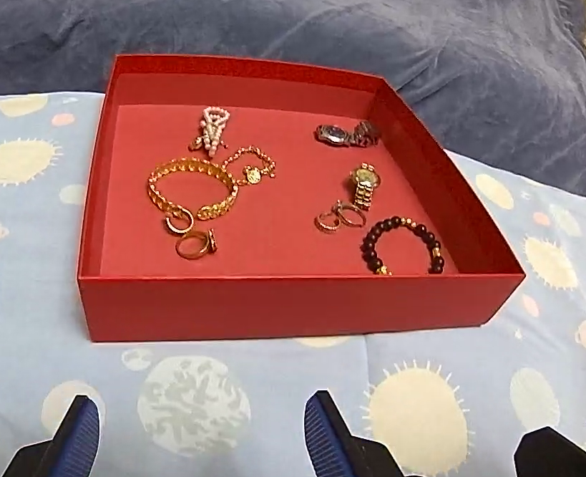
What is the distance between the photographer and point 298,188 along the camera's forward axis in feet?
1.053

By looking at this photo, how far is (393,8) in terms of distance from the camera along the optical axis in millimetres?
857

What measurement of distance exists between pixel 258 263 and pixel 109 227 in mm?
92

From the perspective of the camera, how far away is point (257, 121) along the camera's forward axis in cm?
37.4

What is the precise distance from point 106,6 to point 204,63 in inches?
18.67

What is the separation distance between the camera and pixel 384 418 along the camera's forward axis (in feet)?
0.688

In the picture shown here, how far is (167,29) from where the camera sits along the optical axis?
69.5 cm

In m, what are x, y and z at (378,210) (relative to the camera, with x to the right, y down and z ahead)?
(0.064, -0.021, 0.325)

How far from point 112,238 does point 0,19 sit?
69.1 cm

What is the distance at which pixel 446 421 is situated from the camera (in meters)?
0.217

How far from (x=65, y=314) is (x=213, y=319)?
0.257 ft

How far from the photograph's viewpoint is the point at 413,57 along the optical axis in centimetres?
79.0

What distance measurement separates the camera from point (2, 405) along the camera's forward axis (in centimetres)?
15.8

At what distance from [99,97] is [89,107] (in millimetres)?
21

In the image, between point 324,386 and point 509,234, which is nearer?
point 324,386

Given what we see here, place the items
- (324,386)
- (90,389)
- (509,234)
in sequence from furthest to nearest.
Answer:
1. (509,234)
2. (324,386)
3. (90,389)

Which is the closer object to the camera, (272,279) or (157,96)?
(272,279)

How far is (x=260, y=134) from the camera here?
0.360 meters

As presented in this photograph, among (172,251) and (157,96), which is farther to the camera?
(157,96)

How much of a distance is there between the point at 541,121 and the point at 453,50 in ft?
0.874

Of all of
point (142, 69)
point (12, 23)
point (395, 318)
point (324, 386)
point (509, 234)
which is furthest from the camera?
point (12, 23)

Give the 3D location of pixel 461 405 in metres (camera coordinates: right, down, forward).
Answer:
(0.100, 0.090, 0.227)

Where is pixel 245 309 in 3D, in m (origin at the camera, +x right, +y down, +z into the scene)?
(-0.021, 0.032, 0.200)
